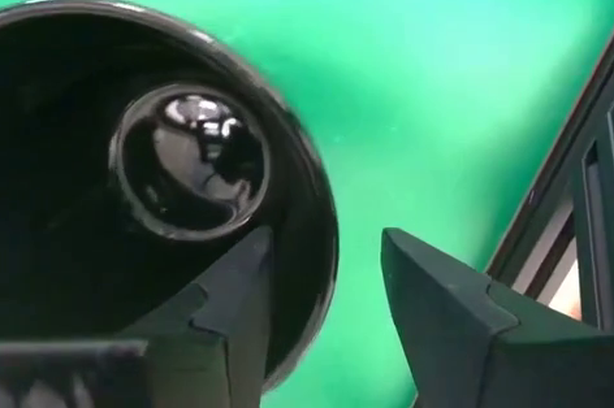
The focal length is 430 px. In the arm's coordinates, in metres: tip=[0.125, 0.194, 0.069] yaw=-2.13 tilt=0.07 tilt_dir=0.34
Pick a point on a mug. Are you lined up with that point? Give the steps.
Mug: at (81, 187)
Spot straight below the gripper: (333, 157)
Error right in the image: about -0.094 m
Error up in the image: about -0.002 m
Image right, in the arm's axes = (cos(yaw), sin(yaw)) = (cos(-2.13), sin(-2.13)) = (-0.531, -0.848)
Image up, in the arm's axes = (-sin(yaw), cos(yaw)) = (0.848, -0.531)
Move = error right * image right + error up * image up = -0.094 * (-0.531, -0.848) + (-0.002) * (0.848, -0.531) = (0.048, 0.081) m
New position = tip + move = (0.125, 0.194) + (0.048, 0.081) = (0.173, 0.275) m
Distance to move = sqrt(0.048^2 + 0.081^2) = 0.094 m
Lined up (within 0.02 m)? 0.094 >= 0.02, so no
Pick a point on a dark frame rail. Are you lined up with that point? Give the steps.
Dark frame rail: at (613, 161)
Spot straight below the gripper: (333, 157)
Error right in the image: about 0.100 m
Error up in the image: about 0.010 m
Image right, in the arm's axes = (cos(yaw), sin(yaw)) = (cos(-2.13), sin(-2.13)) = (-0.531, -0.848)
Image up, in the arm's axes = (-sin(yaw), cos(yaw)) = (0.848, -0.531)
Move = error right * image right + error up * image up = 0.100 * (-0.531, -0.848) + 0.010 * (0.848, -0.531) = (-0.045, -0.090) m
New position = tip + move = (0.125, 0.194) + (-0.045, -0.090) = (0.080, 0.104) m
Distance to move = sqrt((-0.045)^2 + (-0.090)^2) = 0.101 m
Lined up (within 0.02 m)? 0.101 >= 0.02, so no
